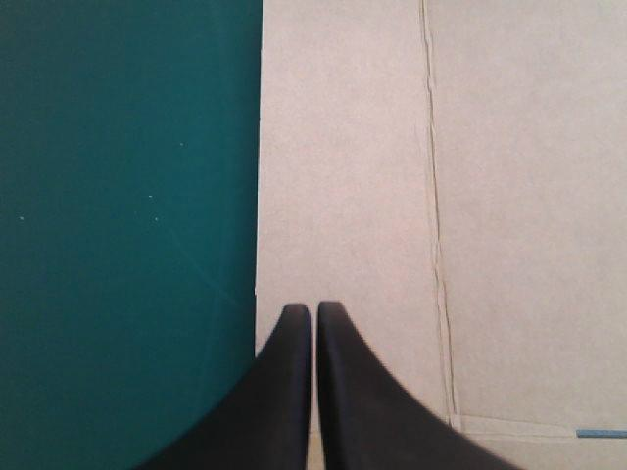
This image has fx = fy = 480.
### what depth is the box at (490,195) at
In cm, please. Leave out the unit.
29.6

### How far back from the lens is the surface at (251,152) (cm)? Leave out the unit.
33.6

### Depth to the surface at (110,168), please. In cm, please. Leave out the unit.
34.9

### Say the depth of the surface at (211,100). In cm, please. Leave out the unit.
35.2

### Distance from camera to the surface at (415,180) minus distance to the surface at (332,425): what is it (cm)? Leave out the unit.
23.1

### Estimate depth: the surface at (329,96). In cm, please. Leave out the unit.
33.4

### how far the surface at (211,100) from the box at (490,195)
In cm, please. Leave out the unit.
20.3

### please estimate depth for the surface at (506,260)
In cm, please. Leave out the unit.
28.5

